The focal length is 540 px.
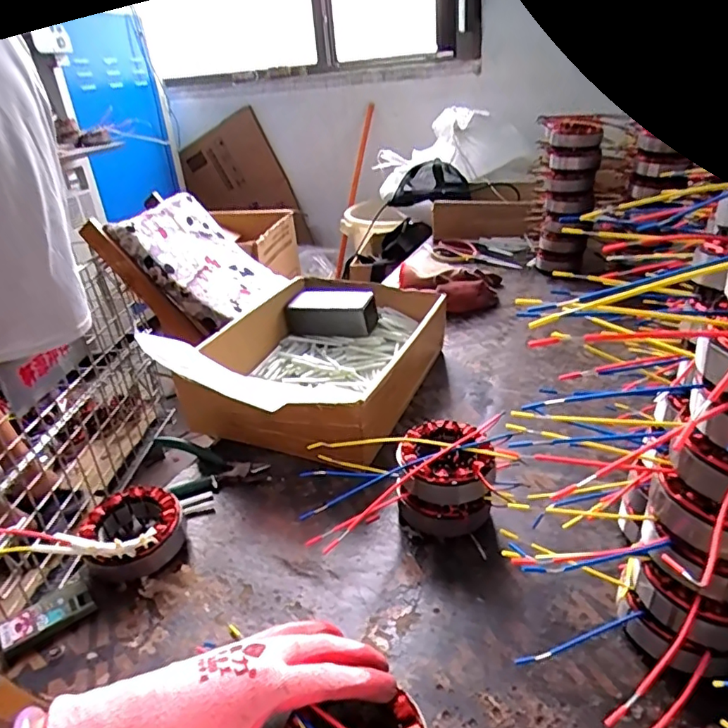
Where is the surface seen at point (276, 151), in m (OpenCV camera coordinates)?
(-0.341, -0.828, 2.109)

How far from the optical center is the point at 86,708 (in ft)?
0.959

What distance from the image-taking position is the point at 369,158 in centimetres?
199.2

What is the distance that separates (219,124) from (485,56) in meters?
1.051

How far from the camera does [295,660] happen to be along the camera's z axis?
12.93 inches

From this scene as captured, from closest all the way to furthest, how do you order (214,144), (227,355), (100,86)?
1. (227,355)
2. (100,86)
3. (214,144)

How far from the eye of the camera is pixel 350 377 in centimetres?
73.2

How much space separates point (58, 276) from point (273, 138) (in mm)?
1493

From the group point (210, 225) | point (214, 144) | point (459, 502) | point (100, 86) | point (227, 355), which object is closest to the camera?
point (459, 502)

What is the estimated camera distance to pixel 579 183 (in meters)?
0.966

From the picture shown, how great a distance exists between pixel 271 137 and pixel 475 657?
2.057m

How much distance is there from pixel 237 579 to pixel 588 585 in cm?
29.4

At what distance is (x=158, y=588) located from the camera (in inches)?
18.22

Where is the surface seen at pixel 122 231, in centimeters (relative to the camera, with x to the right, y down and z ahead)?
(-52.8, -28.9, 118.8)

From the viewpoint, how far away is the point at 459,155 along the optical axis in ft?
4.786

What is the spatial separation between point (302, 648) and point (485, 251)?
3.151 feet

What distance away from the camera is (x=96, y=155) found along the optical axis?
1.615 m

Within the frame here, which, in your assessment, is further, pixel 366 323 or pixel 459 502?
pixel 366 323

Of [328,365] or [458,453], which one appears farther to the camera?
[328,365]

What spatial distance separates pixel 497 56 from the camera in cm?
173.4

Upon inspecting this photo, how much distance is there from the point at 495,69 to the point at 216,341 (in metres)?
1.556

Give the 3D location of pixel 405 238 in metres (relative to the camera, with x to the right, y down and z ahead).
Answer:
(0.105, -0.321, 1.387)

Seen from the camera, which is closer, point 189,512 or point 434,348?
point 189,512
